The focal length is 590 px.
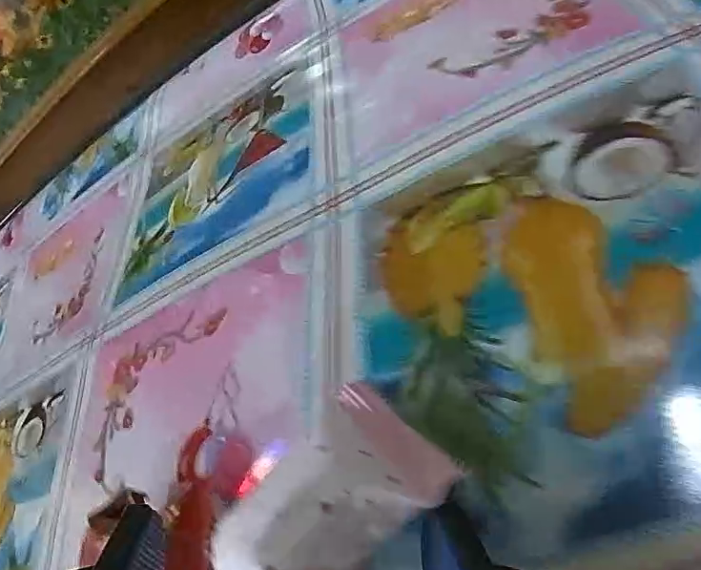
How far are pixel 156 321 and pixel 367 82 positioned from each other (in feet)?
0.43

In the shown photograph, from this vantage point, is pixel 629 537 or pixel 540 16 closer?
pixel 629 537

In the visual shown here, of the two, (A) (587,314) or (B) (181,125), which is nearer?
(A) (587,314)

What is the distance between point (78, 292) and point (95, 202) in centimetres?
8.6

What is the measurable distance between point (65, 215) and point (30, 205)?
0.10 m

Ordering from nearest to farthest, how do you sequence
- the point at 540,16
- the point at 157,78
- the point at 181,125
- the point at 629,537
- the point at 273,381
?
the point at 629,537 < the point at 273,381 < the point at 540,16 < the point at 181,125 < the point at 157,78

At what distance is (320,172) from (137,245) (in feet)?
0.39

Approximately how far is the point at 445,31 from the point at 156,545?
21.5cm

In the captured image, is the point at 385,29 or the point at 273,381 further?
the point at 385,29

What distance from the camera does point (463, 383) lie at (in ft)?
0.43

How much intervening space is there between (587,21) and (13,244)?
440mm

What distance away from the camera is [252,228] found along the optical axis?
22.4 cm

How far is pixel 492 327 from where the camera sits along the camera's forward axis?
0.14 metres

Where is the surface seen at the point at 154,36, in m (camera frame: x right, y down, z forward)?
(-0.354, -0.483, 1.002)

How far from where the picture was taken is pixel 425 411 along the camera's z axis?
13.3cm

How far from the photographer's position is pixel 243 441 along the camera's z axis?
0.531 ft

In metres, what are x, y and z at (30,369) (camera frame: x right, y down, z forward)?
(-0.176, 0.043, 0.287)

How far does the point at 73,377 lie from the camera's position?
248 mm

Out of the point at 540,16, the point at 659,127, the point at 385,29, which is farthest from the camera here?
the point at 385,29

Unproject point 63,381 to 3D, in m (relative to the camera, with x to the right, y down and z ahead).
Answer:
(-0.137, 0.044, 0.254)

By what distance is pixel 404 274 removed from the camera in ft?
0.54

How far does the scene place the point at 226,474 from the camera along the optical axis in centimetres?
15.8

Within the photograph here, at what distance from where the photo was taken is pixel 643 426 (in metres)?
0.10
